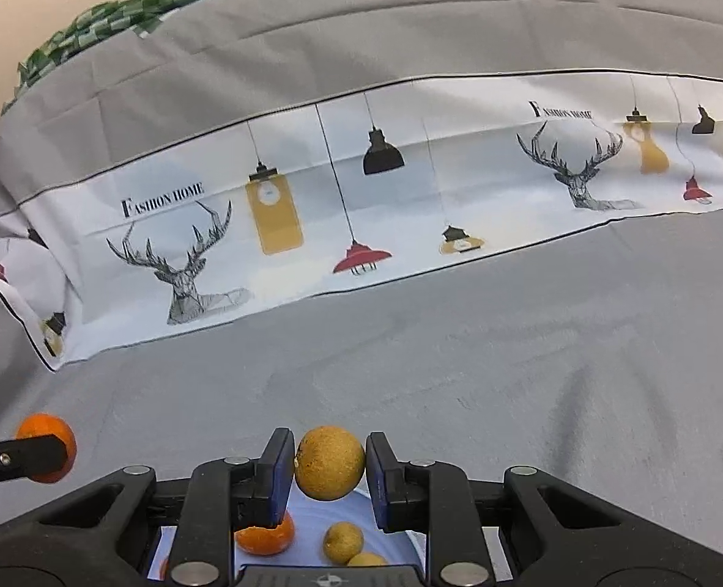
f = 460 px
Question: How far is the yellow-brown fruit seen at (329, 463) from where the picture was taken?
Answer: 0.125 metres

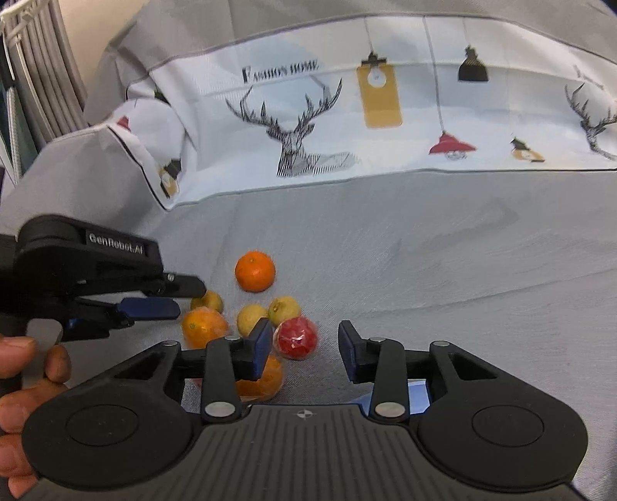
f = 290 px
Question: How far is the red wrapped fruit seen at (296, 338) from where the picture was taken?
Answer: 0.200 metres

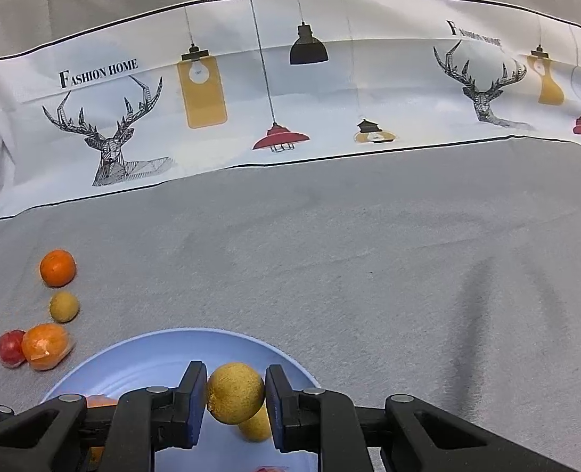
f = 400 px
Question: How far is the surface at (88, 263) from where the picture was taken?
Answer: 0.371 metres

